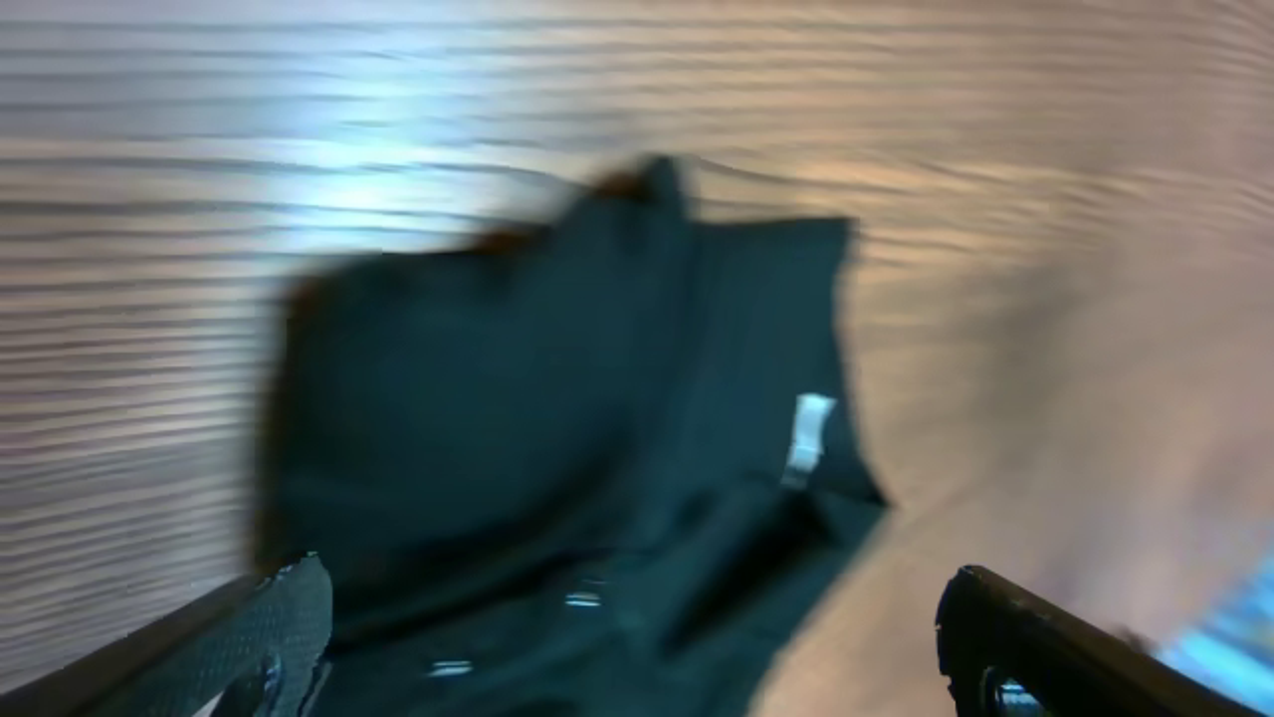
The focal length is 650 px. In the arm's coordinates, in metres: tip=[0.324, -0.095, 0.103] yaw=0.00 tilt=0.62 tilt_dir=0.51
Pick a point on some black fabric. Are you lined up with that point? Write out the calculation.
Black fabric: pixel (466, 475)
Going straight down, the gripper lands at: (459, 443)
Offset right in the picture: about 0.002 m
Offset up in the picture: about -0.009 m
Picture right, in the arm's axes = (cos(yaw), sin(yaw)) = (cos(0.00), sin(0.00)) = (1.000, 0.000)
Picture up, in the arm's axes = (-sin(yaw), cos(yaw)) = (0.000, 1.000)
Move = offset right * picture right + offset up * picture up = 0.002 * (1.000, 0.000) + (-0.009) * (0.000, 1.000) = (0.002, -0.009) m
Target = tip + move = (0.324, -0.095) + (0.002, -0.009) = (0.326, -0.104) m
Distance to move = sqrt(0.002^2 + (-0.009)^2) = 0.009 m
Lined up (within 0.02 m)? 0.009 < 0.02, so yes
